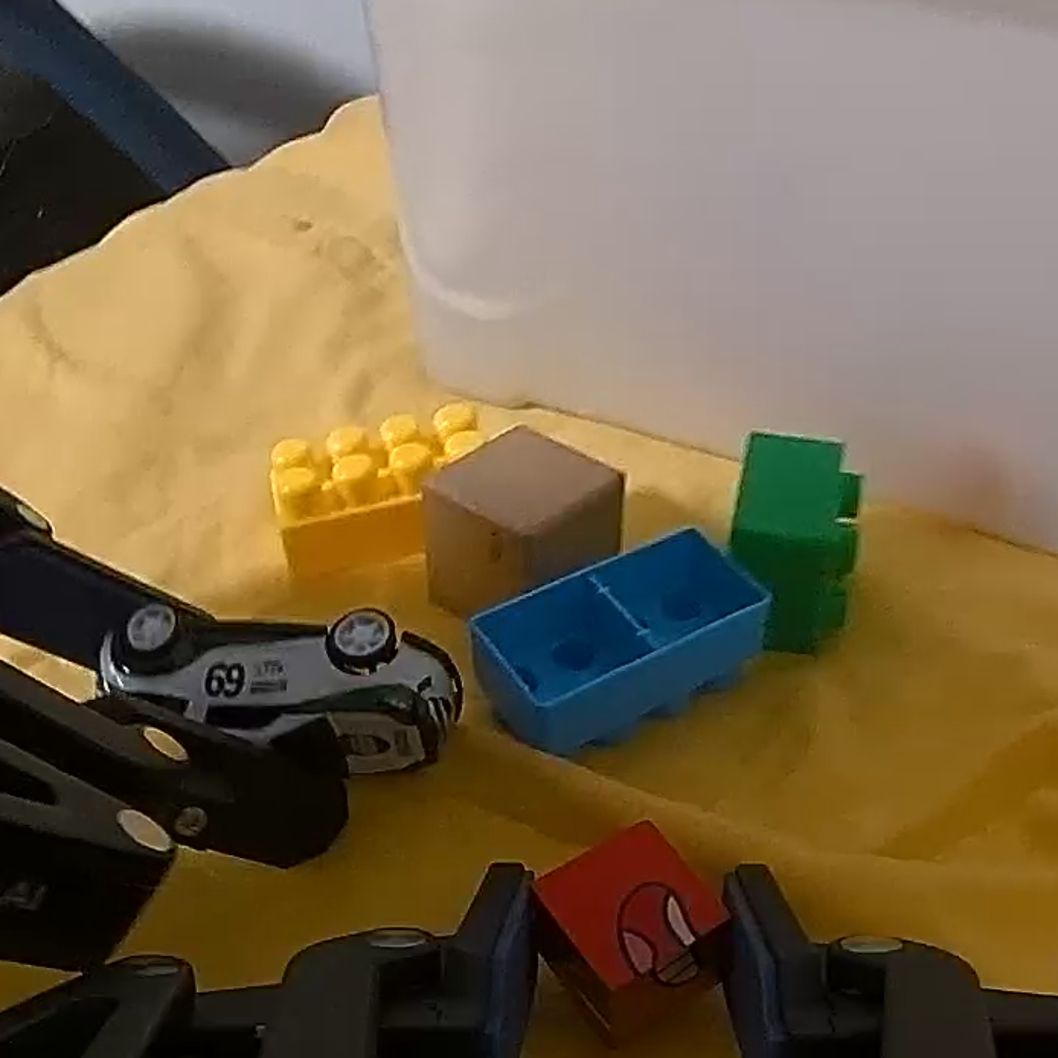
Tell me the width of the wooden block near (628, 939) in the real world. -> 0.8 inches
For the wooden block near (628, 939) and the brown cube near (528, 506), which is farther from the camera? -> the brown cube
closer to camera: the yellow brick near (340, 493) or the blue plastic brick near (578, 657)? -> the blue plastic brick
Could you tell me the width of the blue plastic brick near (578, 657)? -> 1.1 inches
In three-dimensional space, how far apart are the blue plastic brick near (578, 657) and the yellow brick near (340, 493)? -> 2.8 inches
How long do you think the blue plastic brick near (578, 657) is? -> 2.1 inches
